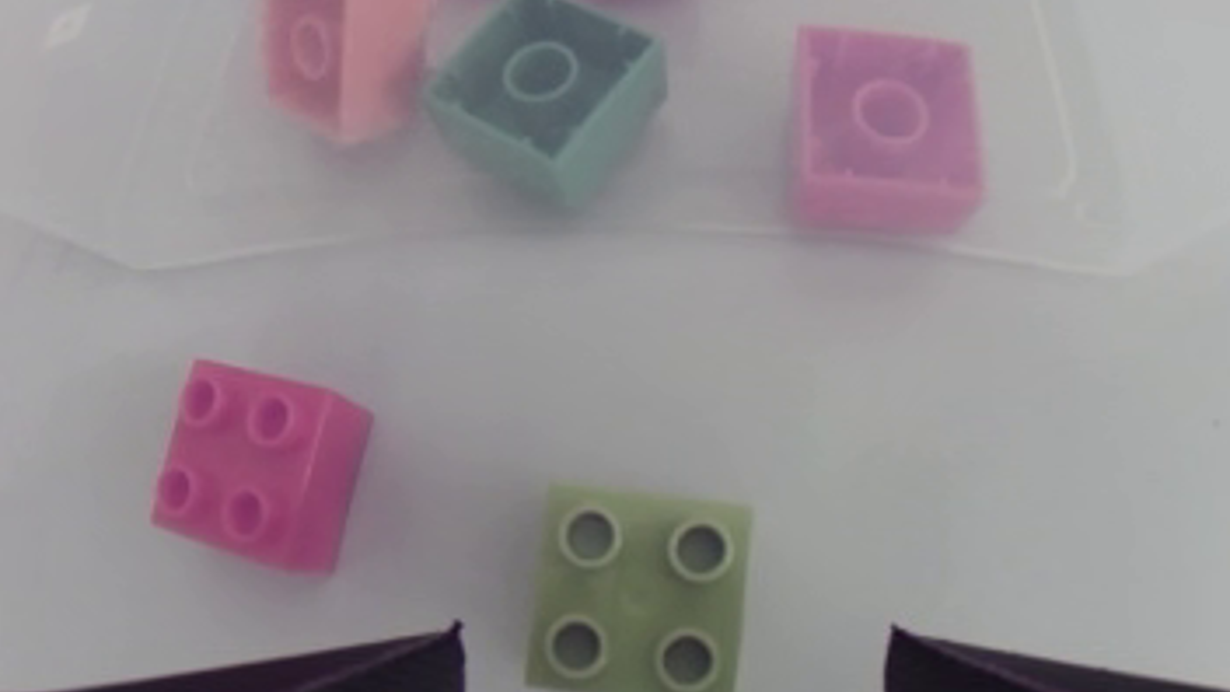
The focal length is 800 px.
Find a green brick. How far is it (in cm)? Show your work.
Location: (641, 595)
Endpoints: (540, 585), (741, 609)
Apparent size = √((741 − 540)² + (609 − 585)²) = 202 px
True size ≈ 3.0 cm
Depth = focal length × true size ÷ apparent size = 800 × 3.0 ÷ 202 = 11.9 cm
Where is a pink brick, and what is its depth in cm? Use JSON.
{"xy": [256, 459], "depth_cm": 11.9}
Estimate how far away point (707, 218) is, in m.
0.15
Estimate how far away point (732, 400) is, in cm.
14.0
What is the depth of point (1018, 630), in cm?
13.1
